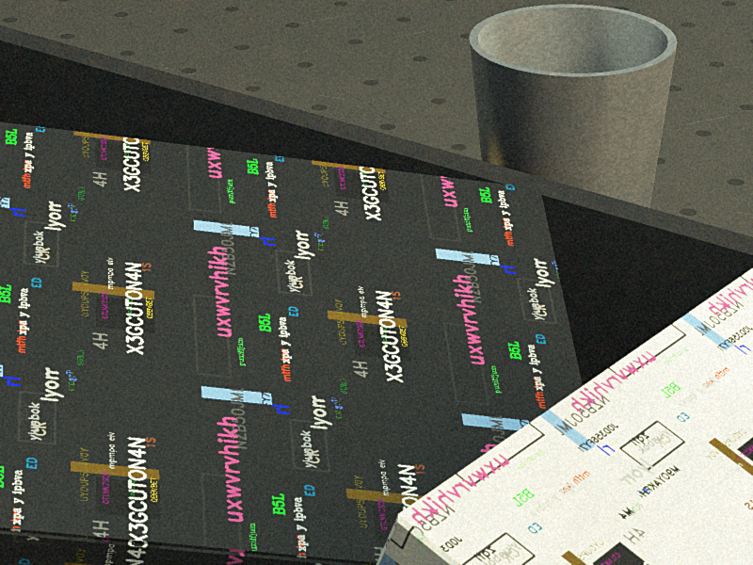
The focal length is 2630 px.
- Is point 172,13 farther from the camera than point 176,312, or is it the other way around?
- point 172,13
- Find the distance between point 63,34 and the camera. Use millimeters.
- 1168 millimeters
- What's the distance to point 408,286 from the camera position in millimeters?
- 719 millimeters
- Estimate the distance that separates point 669,385 and point 408,286. Use millimeters.
- 219 millimeters
